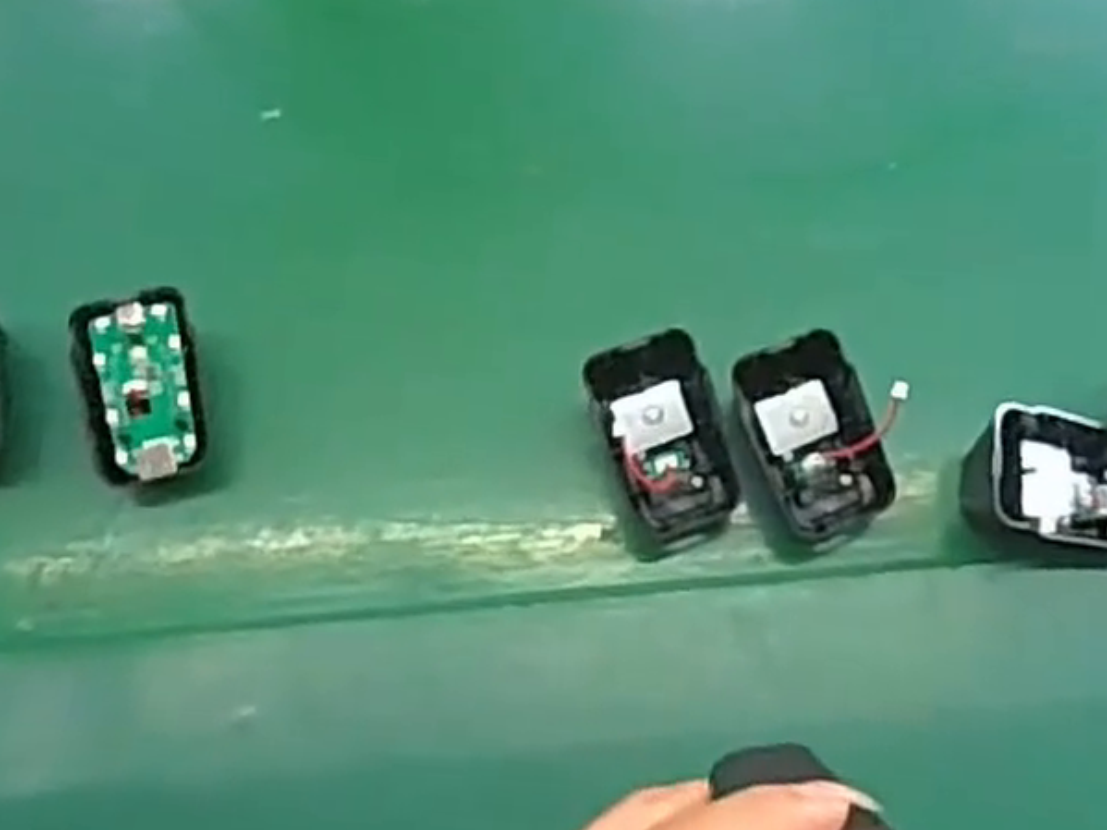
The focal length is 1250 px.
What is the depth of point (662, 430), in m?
0.448
